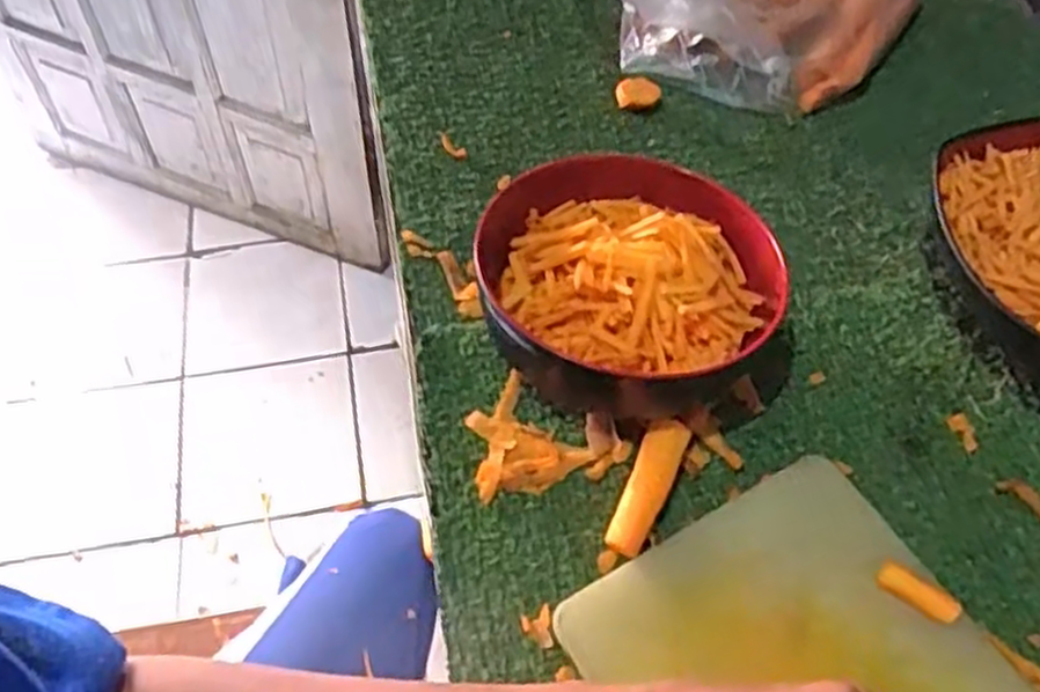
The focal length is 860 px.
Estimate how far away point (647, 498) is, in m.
0.373
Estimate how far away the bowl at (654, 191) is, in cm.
42.9
